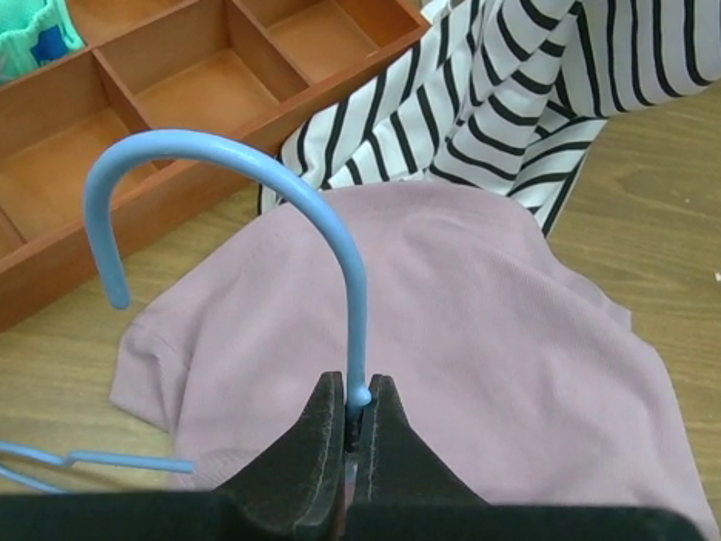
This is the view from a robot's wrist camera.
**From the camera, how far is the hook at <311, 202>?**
10.2 cm

